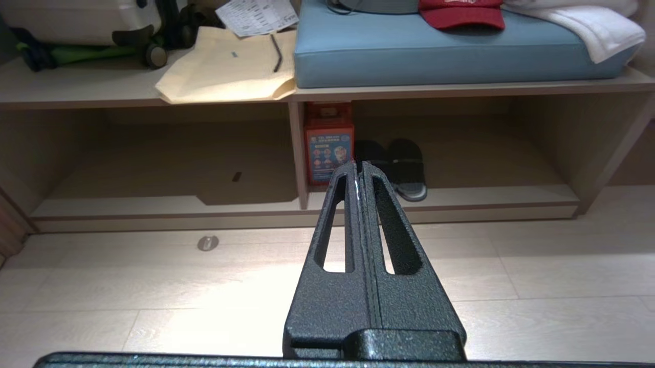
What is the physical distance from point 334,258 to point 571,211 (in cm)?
70.1

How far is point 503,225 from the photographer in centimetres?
96.7

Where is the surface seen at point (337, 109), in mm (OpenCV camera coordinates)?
(28, -226, 953)

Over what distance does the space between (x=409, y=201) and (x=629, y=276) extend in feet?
1.885

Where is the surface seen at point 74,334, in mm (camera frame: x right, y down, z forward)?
(-586, 338, 759)

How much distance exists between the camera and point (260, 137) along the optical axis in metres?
1.199

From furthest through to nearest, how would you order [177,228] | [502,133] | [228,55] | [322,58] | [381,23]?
1. [502,133]
2. [177,228]
3. [228,55]
4. [381,23]
5. [322,58]

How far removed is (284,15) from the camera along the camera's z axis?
3.366 ft

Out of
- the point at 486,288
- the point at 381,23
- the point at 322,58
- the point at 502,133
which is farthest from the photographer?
the point at 502,133

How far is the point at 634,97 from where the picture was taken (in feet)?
2.506

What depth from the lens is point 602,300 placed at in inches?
30.96

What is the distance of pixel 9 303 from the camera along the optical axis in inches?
32.42

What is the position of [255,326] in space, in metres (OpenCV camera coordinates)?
(-0.167, 0.318, 0.760)

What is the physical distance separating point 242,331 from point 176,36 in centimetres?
80.3

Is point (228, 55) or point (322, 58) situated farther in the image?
point (228, 55)

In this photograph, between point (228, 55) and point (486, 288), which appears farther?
point (228, 55)

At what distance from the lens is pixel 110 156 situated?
1149 mm

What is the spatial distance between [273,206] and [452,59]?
23.15 inches

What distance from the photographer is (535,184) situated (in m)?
0.983

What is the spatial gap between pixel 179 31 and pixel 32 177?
0.603 m

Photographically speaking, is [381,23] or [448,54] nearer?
[448,54]

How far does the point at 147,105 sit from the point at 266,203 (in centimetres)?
39.3

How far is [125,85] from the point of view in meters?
0.774
